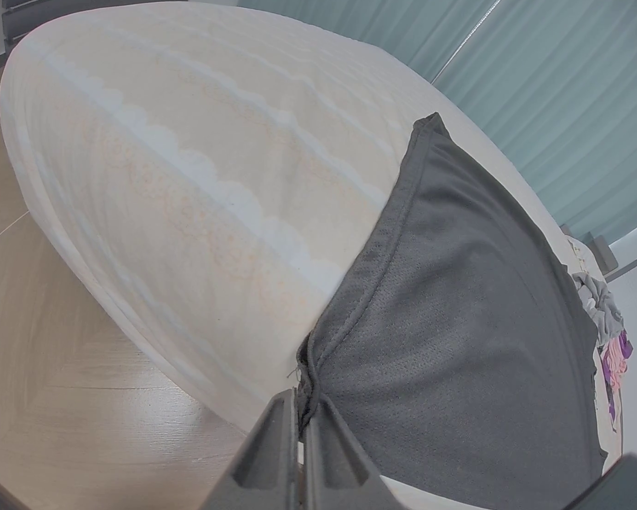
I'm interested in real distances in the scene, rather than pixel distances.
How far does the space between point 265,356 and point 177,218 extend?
0.234ft

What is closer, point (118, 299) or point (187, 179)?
point (187, 179)

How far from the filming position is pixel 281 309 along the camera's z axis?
96mm

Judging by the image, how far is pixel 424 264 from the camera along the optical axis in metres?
0.13

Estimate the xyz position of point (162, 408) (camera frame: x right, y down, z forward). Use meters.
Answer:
(-0.285, 0.280, 0.332)

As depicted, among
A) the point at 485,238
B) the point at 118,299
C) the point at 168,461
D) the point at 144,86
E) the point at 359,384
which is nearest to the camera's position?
the point at 359,384

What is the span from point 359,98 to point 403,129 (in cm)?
6.1

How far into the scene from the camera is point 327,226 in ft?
0.39

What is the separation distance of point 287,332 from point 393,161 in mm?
169

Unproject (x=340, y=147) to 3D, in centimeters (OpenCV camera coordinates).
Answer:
(1.6, -7.7, 16.5)

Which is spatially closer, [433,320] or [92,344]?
[433,320]

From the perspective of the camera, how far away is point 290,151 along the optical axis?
0.444ft

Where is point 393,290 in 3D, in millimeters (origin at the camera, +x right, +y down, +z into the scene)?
(37, 17, 114)

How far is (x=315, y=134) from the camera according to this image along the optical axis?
158mm

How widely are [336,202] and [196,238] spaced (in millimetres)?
75

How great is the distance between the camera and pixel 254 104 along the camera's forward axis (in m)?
0.14

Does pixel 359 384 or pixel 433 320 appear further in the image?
pixel 433 320

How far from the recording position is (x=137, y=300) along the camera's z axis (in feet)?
0.39

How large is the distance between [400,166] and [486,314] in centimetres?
13.3

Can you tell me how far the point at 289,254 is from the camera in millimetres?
103

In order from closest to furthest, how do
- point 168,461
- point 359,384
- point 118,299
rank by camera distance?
point 359,384
point 118,299
point 168,461

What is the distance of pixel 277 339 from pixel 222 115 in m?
0.13

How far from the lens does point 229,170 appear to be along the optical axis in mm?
109
